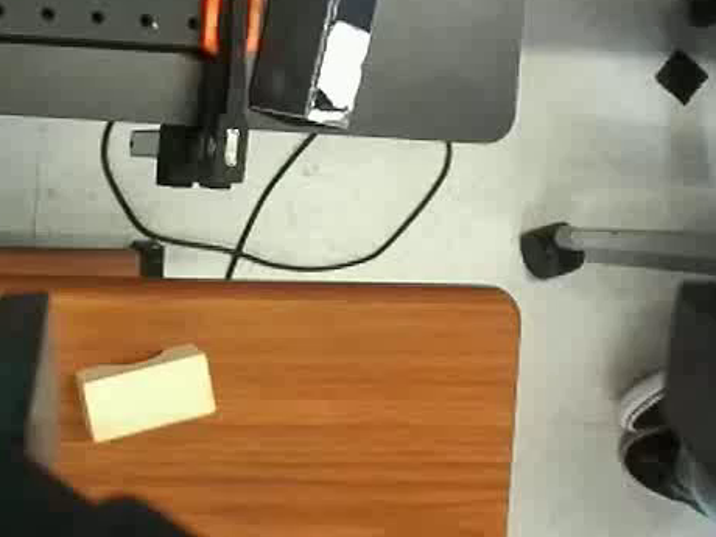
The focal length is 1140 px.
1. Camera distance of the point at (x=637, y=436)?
approximately 59.1 in
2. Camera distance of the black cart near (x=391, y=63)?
approximately 24.3 in
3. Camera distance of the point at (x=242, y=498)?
approximately 23.3 in
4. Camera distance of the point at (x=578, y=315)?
approximately 58.8 in
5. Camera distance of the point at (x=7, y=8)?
approximately 21.2 in
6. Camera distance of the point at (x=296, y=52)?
approximately 22.8 in
